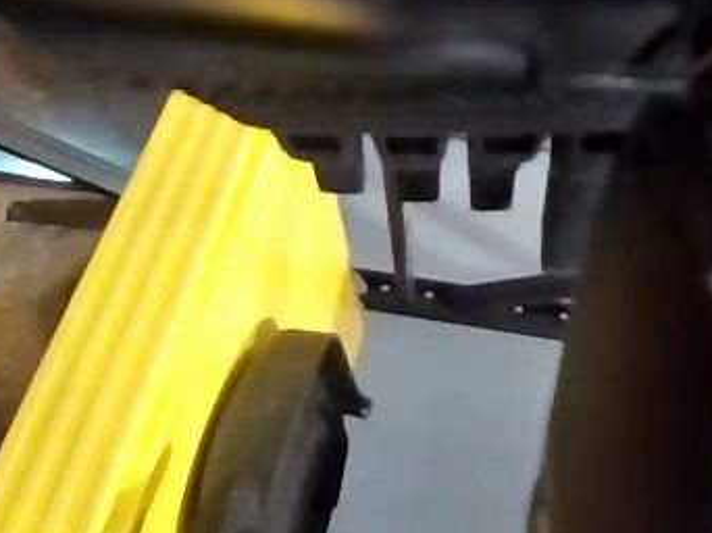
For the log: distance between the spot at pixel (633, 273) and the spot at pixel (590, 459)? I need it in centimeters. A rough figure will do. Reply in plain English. About 2cm.
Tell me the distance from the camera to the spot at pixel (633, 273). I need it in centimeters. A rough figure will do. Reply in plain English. Around 5cm.
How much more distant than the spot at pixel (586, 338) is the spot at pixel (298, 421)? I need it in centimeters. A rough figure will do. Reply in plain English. The spot at pixel (298, 421) sits 25cm further back.
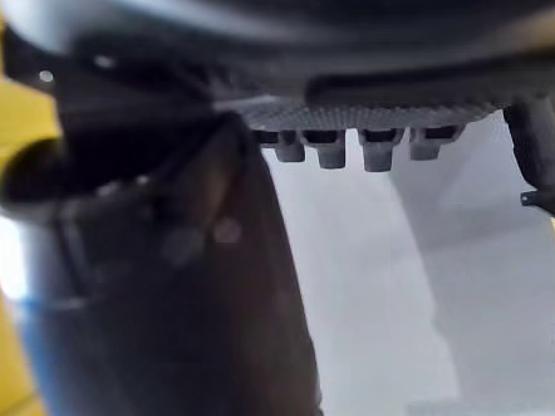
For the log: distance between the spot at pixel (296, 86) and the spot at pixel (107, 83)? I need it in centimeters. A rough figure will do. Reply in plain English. About 3cm.
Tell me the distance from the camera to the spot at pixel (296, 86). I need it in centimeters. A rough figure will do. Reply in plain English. Around 7cm.
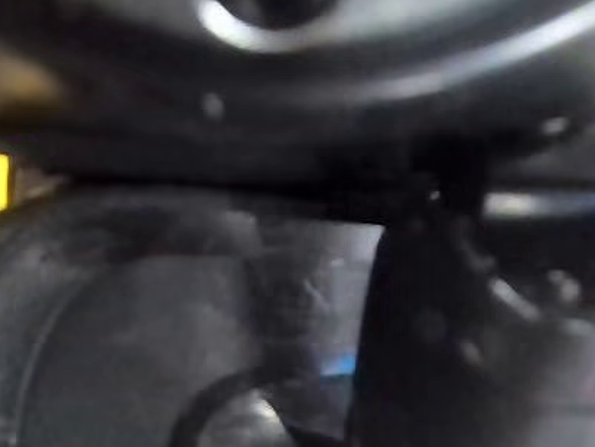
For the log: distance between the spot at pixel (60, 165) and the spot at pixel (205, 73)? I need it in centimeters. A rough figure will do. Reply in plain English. About 3cm.
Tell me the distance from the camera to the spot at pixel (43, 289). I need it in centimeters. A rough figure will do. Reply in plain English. Around 7cm.
